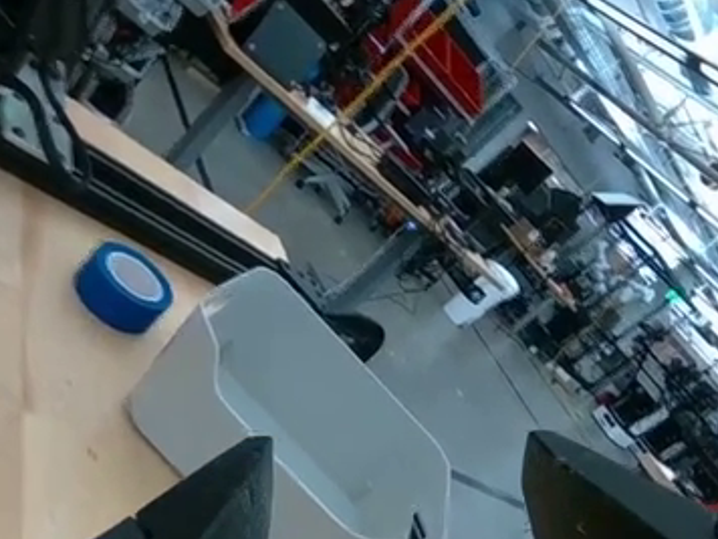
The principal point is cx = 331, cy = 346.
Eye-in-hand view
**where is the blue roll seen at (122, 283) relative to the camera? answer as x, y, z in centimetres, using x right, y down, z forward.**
(-13.4, -4.0, 41.0)

